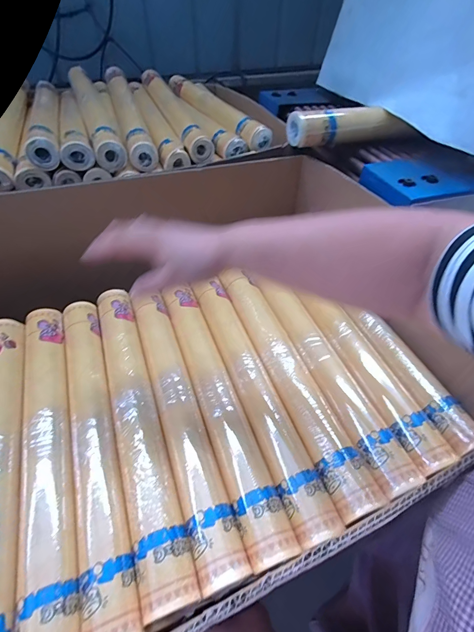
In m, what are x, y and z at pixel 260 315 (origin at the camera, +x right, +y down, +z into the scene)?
(0.045, 0.000, 0.603)

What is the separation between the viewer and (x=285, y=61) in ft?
5.890

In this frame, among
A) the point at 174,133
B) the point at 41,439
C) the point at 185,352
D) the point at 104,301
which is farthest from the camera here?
the point at 174,133

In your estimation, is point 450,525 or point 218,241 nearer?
point 450,525

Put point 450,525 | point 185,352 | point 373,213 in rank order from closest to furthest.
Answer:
point 450,525, point 373,213, point 185,352

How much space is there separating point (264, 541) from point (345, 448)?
156mm

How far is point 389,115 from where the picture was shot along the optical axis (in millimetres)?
647

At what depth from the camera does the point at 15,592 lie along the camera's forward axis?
13.32 inches

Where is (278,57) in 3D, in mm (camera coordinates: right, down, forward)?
(232, -1429, 1775)

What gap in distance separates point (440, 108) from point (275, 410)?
0.601 m

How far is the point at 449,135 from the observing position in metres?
0.553

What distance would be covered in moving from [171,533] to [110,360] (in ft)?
0.900

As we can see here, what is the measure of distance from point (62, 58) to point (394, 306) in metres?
1.777

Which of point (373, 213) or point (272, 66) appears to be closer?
point (373, 213)

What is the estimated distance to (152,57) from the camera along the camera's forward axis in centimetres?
153.4

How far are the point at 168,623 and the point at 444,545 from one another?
0.934 feet

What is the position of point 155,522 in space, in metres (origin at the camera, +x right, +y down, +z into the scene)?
(-0.093, 0.235, 0.366)

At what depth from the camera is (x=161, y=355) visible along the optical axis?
54.5 centimetres

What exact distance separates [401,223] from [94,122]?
0.817 metres

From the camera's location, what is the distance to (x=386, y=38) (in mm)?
708

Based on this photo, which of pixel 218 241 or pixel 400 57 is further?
pixel 400 57

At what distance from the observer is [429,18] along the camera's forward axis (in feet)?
1.999

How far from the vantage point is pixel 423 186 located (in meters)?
0.549
